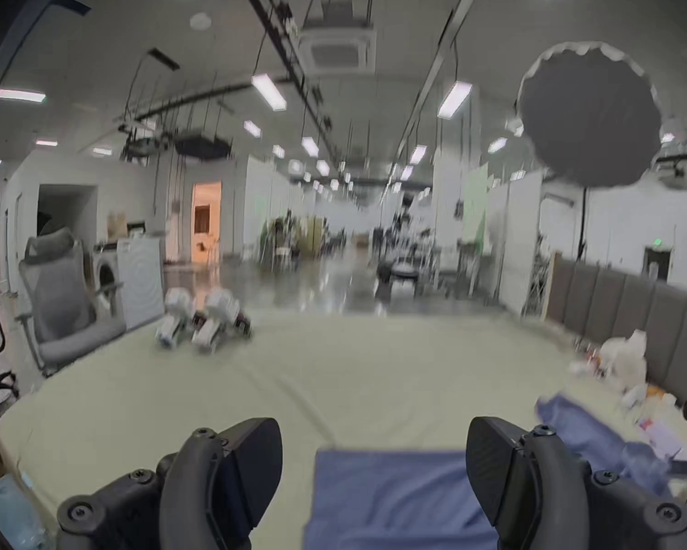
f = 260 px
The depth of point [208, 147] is 5.90 m.
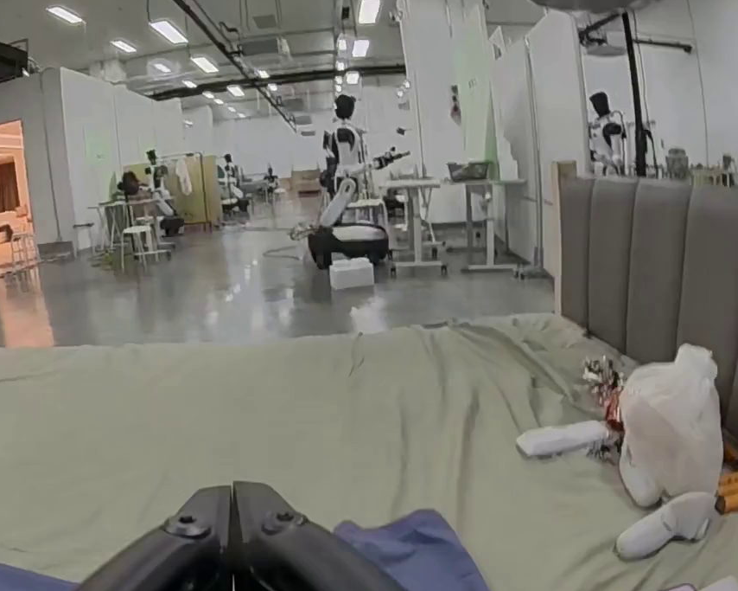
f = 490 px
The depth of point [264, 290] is 3.87 m.
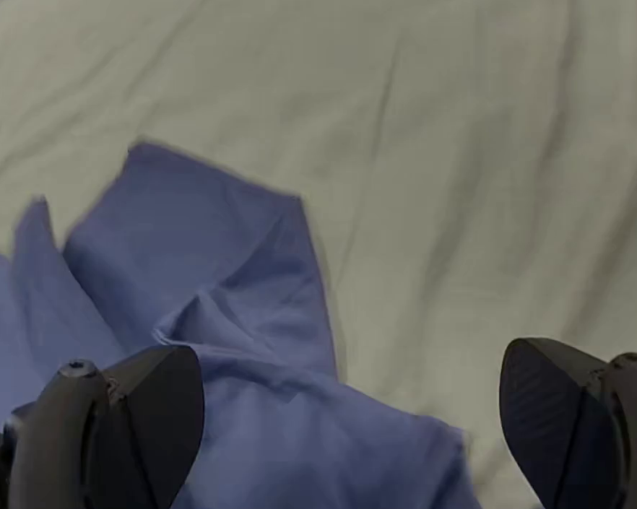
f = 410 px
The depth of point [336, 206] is 0.21 m.
